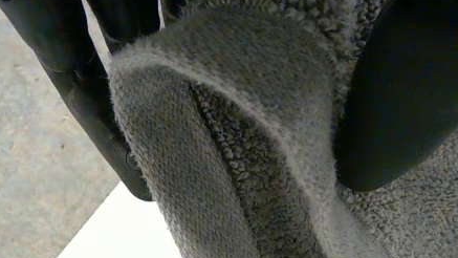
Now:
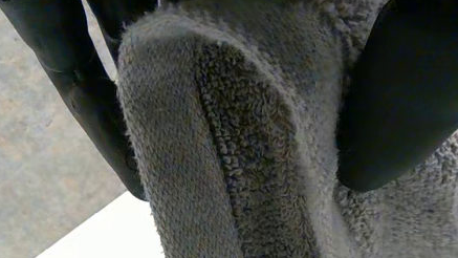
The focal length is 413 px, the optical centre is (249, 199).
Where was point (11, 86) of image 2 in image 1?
out of view
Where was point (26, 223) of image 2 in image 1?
[18, 250]
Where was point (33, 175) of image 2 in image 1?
[11, 201]
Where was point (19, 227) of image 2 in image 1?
[12, 255]
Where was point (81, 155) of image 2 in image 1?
[53, 170]
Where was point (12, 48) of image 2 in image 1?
out of view
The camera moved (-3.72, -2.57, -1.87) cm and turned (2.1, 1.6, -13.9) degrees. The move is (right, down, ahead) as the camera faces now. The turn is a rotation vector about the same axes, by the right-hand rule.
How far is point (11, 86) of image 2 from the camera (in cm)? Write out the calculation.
In image 1: out of view, so can't triangulate
Depth by eye ≈ 55.7 cm
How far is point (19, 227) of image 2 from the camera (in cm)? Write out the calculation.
In image 1: (12, 255)
Lens distortion: small
Without the rotation = (12, 255) rotated by (-2.1, -1.6, 13.9) degrees = (-13, 210)
Shift in x = -13 - 19 = -32 px
Pixels from centre = -13 - 249 = -262 px
Depth = (focal length * move right - pixels from centre * move ahead) / shift = (413 * (-3.72) - (-262) * (-1.87)) / (-32) = (-1536.36 - 489.94) / (-32) = -2026.3 / (-32) = 63.3 cm
